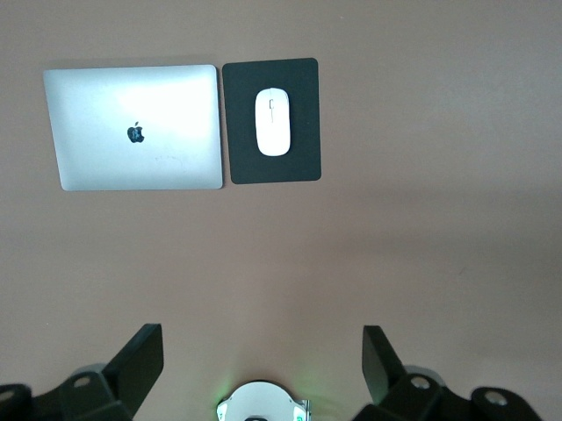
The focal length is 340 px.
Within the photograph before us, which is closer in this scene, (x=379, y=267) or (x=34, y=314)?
(x=379, y=267)

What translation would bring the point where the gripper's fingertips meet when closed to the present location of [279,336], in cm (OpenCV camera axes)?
(0.2, 18.3, 51.8)

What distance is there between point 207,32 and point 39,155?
379 millimetres

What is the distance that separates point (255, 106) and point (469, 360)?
25.53 inches

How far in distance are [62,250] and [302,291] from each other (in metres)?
0.471

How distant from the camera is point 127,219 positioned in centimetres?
63.7

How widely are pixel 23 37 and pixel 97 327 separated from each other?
547 mm

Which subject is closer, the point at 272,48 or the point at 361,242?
the point at 272,48

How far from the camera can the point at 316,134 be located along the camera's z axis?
1.954 ft

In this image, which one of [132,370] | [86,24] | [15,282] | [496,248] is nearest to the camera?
[132,370]

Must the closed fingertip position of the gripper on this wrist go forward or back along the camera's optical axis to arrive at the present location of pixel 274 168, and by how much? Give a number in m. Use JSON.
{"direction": "forward", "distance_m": 0.446}

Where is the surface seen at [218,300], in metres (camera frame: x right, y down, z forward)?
(-0.129, 0.169, 0.668)

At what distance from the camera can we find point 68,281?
668 mm

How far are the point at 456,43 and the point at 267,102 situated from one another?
32.7cm

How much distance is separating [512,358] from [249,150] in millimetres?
663

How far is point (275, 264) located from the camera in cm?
64.9

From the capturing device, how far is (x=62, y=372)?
71.5cm

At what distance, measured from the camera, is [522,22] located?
1.800ft

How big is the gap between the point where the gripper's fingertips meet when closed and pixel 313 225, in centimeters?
47.3

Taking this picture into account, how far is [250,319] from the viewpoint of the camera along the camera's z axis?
67.6 centimetres

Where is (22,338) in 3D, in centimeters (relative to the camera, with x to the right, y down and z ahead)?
(-54.1, 25.7, 69.9)

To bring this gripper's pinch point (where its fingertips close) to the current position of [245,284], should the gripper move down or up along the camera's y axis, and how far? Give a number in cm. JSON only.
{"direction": "down", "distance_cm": 7.4}

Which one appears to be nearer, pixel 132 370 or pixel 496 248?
pixel 132 370

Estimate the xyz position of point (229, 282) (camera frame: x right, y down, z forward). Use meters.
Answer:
(-0.105, 0.133, 0.660)

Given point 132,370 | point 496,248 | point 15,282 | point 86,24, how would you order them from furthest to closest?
point 15,282, point 496,248, point 86,24, point 132,370

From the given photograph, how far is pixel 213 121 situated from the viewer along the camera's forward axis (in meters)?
0.588

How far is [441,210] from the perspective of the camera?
2.028ft
